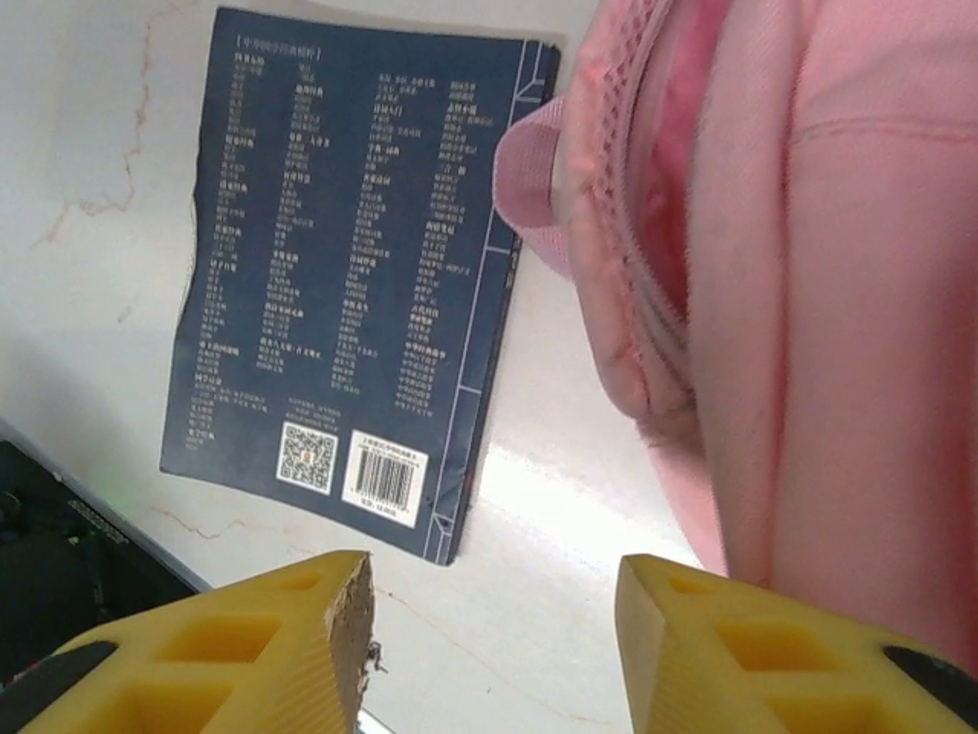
Question: gripper-frame offset to the dark blue book seen at (x=359, y=276)? (in millimetres) Reply in plain English.
Answer: Should be 50 millimetres left, 2 millimetres up and 145 millimetres forward.

Question: gripper pushed 150 millimetres where it points... still short of the barcode seen at (x=388, y=477)?
Answer: No.

Question: With respect to the gripper, is the QR code seen at (x=307, y=454) located on the left or on the right? Reply in plain English.
Answer: That's left.

